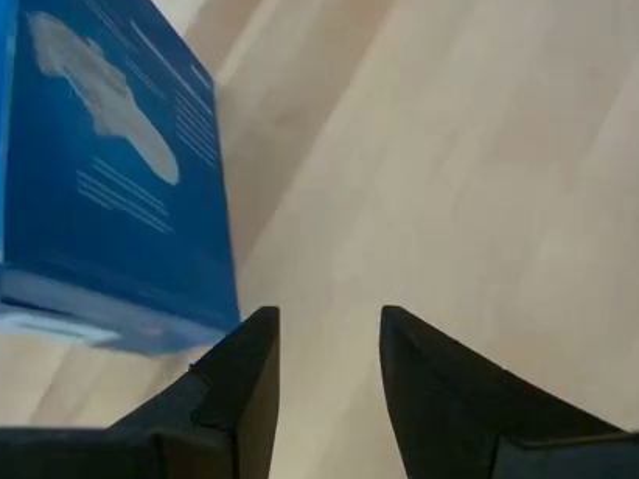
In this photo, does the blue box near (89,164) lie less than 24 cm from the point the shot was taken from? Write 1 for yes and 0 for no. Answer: 1
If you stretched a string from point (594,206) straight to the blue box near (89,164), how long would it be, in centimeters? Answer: Roughly 24.0 cm.
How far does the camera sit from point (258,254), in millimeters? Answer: Roughly 303 mm.
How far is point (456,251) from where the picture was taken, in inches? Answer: Roughly 10.8 in.
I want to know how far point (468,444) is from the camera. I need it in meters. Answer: Roughly 0.066 m.
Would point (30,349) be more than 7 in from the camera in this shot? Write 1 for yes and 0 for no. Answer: 1
